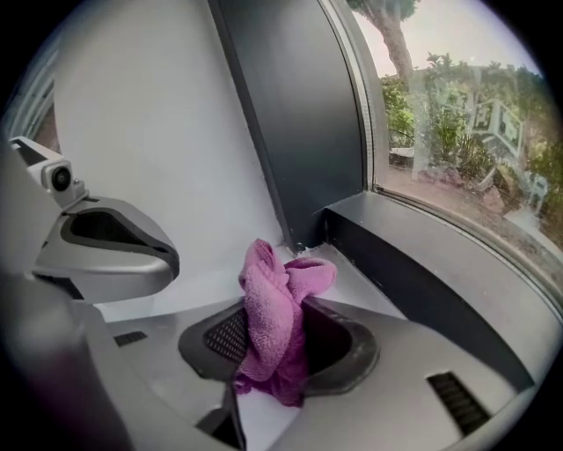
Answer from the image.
1. how far away is the white wall at (177, 131) from the camera in this shot
About 3.8 inches.
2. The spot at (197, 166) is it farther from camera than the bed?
No bed in view.
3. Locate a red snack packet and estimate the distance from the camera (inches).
Not found.
4. Where in the image can you see the purple cloth?
(274, 329)
5. How far does the spot at (222, 166) lie from the point of view of this shot?
About 5.1 inches.
